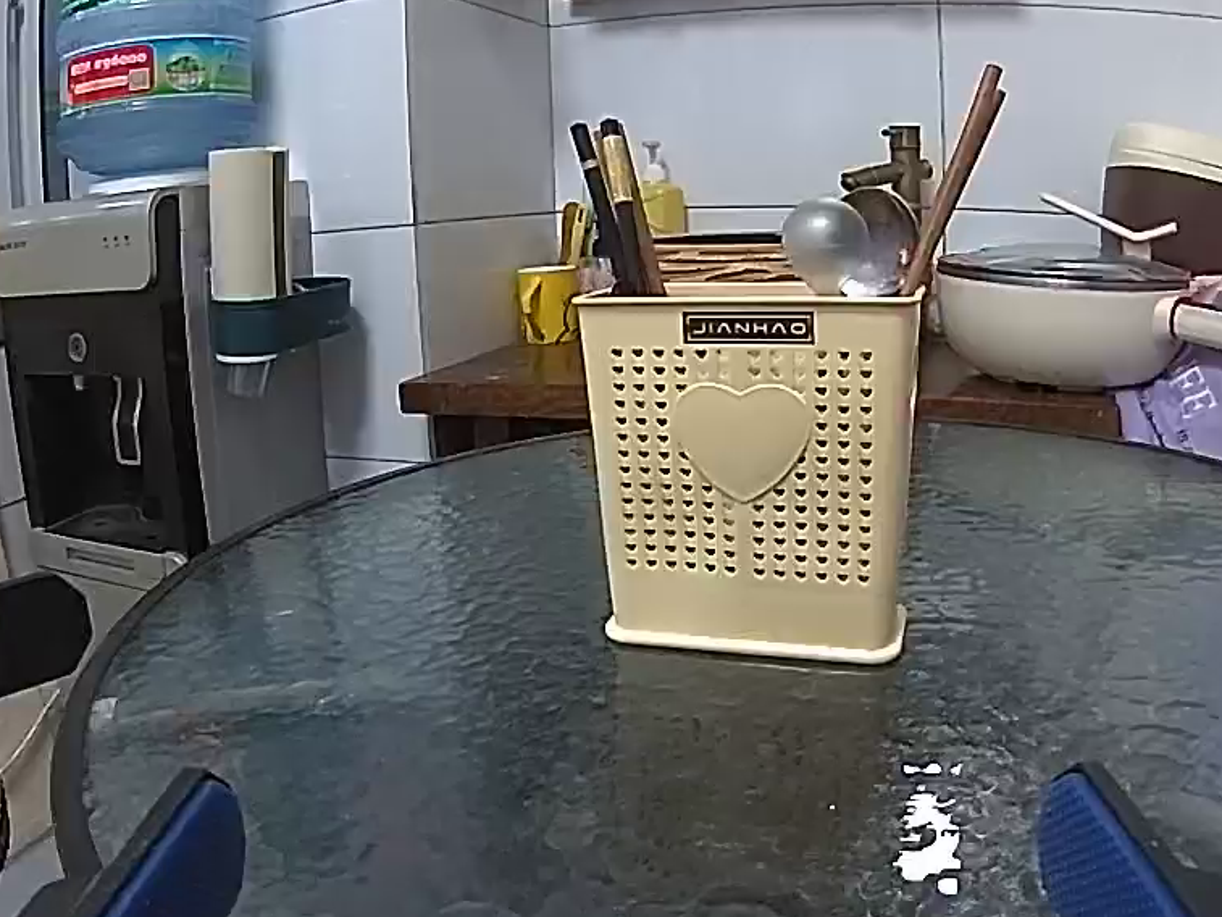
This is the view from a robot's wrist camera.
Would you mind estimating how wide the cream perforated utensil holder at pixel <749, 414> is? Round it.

The cream perforated utensil holder at pixel <749, 414>: about 0.13 meters.

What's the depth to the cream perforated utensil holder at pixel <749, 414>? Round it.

Approximately 0.40 meters.

